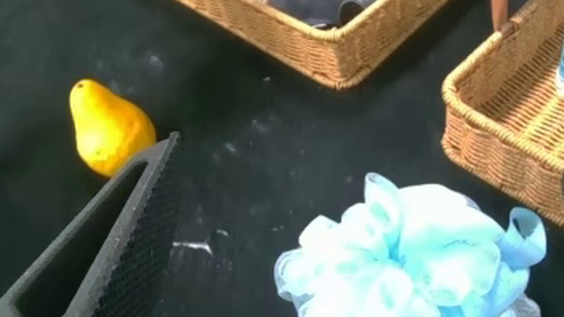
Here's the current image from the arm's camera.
what is distance of the spot at x=263, y=205 to the camera Approximately 17.6 in.
Let me know the depth of the spot at x=513, y=292. Approximately 11.3 in.
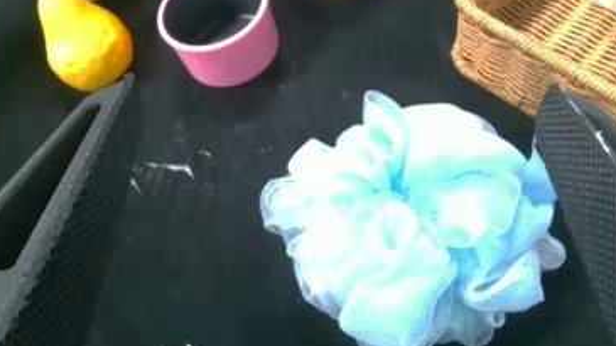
what is distance of the puff near x=412, y=223 to the camera Approximately 10.3 in.
Let me know the depth of the spot at x=16, y=286. Approximately 3.1 in.
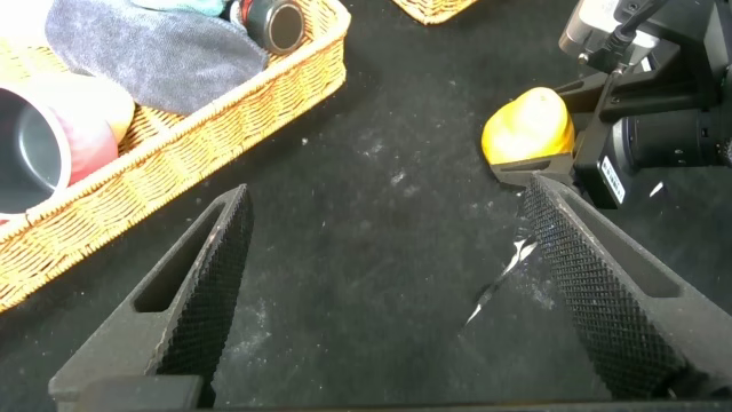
what is distance of the pear near x=526, y=126 to the camera Approximately 10.8 in.
Let me know the depth of the small white tear near x=502, y=275. Approximately 11.4 in.
